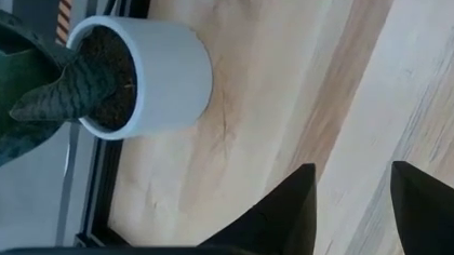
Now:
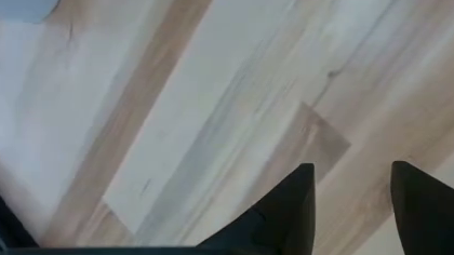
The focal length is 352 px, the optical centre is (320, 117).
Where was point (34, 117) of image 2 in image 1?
[199, 207]
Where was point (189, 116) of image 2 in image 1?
[363, 175]
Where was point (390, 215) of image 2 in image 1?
out of view
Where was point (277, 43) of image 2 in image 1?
[443, 92]
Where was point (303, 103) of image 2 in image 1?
out of view
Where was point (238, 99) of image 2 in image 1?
[412, 150]
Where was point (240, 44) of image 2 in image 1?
[404, 100]
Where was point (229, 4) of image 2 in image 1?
[385, 68]
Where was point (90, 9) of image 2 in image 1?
[241, 101]
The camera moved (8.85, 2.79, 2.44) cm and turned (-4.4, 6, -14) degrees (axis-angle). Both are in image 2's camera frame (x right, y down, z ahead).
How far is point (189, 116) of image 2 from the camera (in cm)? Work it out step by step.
Match in image 1: (363, 175)
Lens distortion: small
With the camera's turn undone = (363, 175) rotated by (4.4, -6, 14) degrees = (314, 152)
Disparity in x = 314 - 189 = 125 px
Pixels from centre = 314 - 320 = -6 px
Depth = (focal length · move right - pixels from centre · move ahead) / disparity = (352 · 8.85 - (-6) · 2.44) / 125 = (3115.2 - (-14.64)) / 125 = 3129.84 / 125 = 25.0 cm
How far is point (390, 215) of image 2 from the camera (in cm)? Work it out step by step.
Match in image 1: out of view, so can't triangulate
Depth by eye ≈ 20.3 cm
